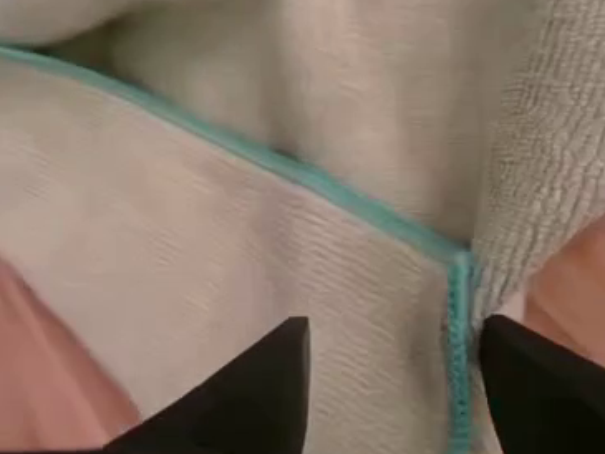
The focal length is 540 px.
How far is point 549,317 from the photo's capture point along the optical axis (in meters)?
0.127

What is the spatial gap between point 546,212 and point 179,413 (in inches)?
3.54

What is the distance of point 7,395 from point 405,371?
22.3cm

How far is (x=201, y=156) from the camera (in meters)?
0.185

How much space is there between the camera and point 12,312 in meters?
0.270

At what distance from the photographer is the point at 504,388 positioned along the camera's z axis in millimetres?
88

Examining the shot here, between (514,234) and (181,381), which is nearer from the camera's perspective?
(514,234)

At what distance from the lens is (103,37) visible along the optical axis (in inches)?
8.52

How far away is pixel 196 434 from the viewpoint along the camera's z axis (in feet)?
0.202

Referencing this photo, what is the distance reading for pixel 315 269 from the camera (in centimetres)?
15.9

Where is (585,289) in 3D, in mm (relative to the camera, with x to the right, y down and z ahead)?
(68, 15, 122)

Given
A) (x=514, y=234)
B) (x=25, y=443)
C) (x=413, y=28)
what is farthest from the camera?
(x=25, y=443)

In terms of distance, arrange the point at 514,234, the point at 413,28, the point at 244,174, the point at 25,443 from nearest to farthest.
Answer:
the point at 514,234, the point at 413,28, the point at 244,174, the point at 25,443

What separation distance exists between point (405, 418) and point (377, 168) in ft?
0.230

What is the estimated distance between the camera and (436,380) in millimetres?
137

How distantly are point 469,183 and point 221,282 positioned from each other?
0.290 feet

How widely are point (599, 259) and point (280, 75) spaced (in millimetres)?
104

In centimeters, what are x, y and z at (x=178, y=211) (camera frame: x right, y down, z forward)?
(-4.3, -0.5, 19.2)

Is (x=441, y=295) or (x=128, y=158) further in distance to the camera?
(x=128, y=158)

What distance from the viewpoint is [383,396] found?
14.8cm

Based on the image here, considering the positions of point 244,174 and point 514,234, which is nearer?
point 514,234

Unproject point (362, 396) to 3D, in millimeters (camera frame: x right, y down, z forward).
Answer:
(17, 49, 152)

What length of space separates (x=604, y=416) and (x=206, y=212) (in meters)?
0.144
